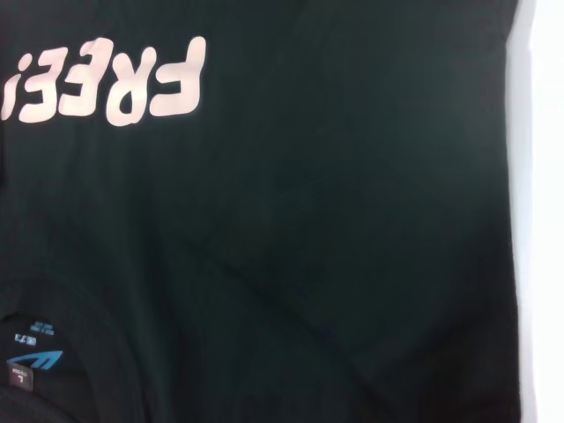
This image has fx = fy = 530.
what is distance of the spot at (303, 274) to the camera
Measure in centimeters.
23.9
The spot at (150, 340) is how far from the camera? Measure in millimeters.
267
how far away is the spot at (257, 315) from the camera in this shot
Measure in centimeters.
24.5
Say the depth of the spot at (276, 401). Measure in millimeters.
230
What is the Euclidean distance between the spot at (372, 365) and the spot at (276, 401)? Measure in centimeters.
4.6
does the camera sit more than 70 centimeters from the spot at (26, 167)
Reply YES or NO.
NO
